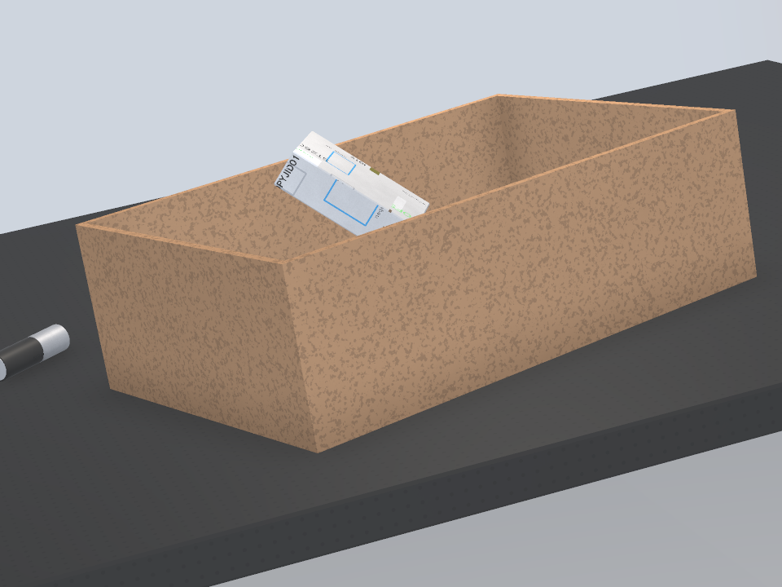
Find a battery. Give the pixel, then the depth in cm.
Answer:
(32, 350), 161.2 cm

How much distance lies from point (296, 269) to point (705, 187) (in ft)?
1.10

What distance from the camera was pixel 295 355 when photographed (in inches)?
51.59

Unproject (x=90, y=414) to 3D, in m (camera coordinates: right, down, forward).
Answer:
(-0.204, 0.082, 1.480)

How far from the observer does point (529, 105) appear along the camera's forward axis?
166.9 centimetres

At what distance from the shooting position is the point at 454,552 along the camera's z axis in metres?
3.40

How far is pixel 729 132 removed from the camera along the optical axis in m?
1.50

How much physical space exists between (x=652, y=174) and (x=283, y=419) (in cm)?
30.9

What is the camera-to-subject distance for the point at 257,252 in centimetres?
158.3

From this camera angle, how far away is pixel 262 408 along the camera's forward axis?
4.469 feet

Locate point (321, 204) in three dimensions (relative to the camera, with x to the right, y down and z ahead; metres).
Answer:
(-0.046, -0.059, 1.454)

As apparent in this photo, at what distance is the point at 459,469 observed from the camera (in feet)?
4.12

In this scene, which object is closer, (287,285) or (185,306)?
(287,285)

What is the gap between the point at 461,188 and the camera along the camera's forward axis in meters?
1.69

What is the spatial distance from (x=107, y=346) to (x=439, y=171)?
12.24 inches

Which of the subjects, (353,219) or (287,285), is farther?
(353,219)

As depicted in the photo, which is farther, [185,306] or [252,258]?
[185,306]

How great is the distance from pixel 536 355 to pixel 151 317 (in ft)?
0.84
